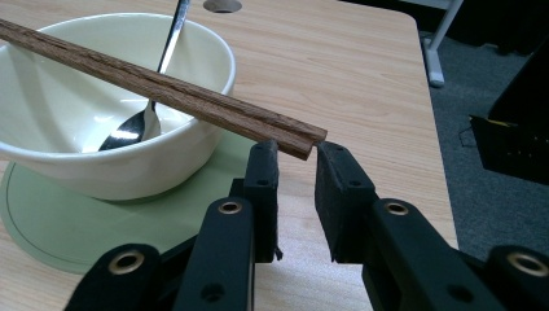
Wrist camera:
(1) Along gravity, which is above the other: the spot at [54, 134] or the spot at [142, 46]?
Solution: The spot at [142, 46].
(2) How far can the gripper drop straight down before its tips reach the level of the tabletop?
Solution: 0.064 m.
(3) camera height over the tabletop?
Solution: 0.152 m.
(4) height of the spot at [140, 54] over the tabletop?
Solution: 0.047 m.
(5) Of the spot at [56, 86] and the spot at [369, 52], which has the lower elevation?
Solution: The spot at [369, 52].
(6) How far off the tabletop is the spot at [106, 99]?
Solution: 0.025 m.
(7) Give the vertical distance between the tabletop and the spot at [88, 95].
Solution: 0.031 m.
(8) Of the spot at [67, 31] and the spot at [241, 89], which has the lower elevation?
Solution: The spot at [241, 89].
